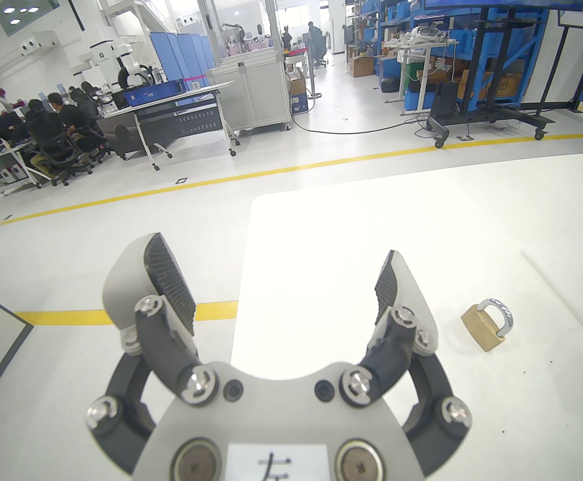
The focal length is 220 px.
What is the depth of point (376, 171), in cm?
187.9
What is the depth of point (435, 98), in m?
1.991
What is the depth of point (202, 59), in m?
6.072
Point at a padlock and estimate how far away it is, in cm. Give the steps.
Pixel: (487, 325)
Edges: (477, 304), (504, 340)
Size in the image = sqrt((504 - 477)**2 + (340 - 304)**2) = 45 px
Physical size ~ 4.3 cm
Depth = focal length * physical size / size in the image = 220 * 4.3 / 45 = 21.0 cm
